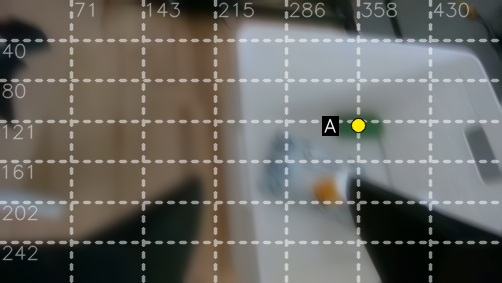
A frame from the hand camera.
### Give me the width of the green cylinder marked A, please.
4.2 centimetres

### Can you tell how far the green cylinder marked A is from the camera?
Maybe 51.3 centimetres.

